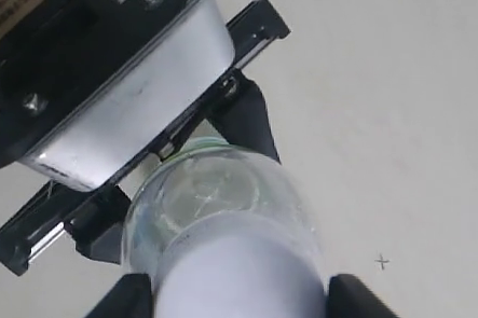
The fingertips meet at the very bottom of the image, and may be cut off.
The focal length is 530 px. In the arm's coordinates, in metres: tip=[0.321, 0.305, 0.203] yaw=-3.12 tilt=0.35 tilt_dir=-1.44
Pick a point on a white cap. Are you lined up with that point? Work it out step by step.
White cap: pixel (237, 316)
Going straight down, the gripper lands at: (244, 217)
Gap right in the image ≈ -0.001 m
Gap up in the image ≈ 0.006 m (measured parallel to the ground, though from here the point appears below the landing spot)
Image right, in the arm's axes = (cos(yaw), sin(yaw)) = (cos(-3.12), sin(-3.12)) = (-1.000, -0.022)
Image up, in the arm's axes = (-sin(yaw), cos(yaw)) = (0.022, -1.000)
Move = gap right * image right + gap up * image up = -0.001 * (-1.000, -0.022) + 0.006 * (0.022, -1.000) = (0.001, -0.006) m
Target = tip + move = (0.321, 0.305) + (0.001, -0.006) = (0.322, 0.299) m
Distance to move = sqrt(0.001^2 + (-0.006)^2) = 0.006 m
Lined up (within 0.02 m)? 0.006 < 0.02, so yes
